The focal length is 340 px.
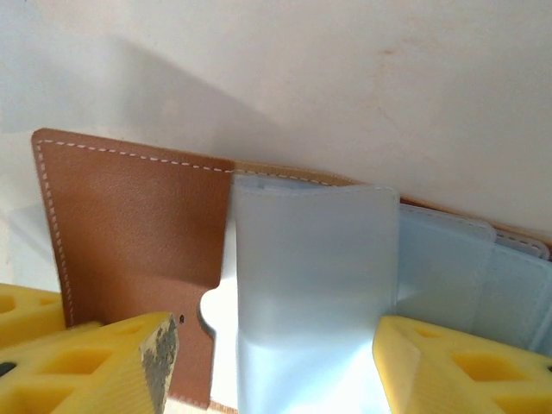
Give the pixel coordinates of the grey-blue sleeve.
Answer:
(310,284)

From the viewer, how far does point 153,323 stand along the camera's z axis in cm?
8.1

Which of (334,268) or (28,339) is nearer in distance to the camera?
(334,268)

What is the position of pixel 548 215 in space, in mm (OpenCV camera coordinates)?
(58, 2, 71)

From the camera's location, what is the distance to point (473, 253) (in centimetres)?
7.6

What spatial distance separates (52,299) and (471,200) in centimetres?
14.2

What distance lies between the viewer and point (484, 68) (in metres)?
0.071

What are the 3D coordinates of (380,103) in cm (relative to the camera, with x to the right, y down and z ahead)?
(2.6, -2.6, 8.3)

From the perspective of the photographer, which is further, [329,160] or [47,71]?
[47,71]

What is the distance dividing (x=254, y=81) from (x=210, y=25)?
2.3 centimetres

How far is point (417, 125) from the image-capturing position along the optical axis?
0.080 meters

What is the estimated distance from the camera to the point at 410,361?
0.248 feet

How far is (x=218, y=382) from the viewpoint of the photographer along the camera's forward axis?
12.8 centimetres

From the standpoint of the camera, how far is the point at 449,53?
7.3cm

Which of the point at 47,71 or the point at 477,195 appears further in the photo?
the point at 47,71

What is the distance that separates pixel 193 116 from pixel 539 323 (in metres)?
0.111

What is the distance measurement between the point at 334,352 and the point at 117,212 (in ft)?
0.245

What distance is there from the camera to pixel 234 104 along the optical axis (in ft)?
0.347
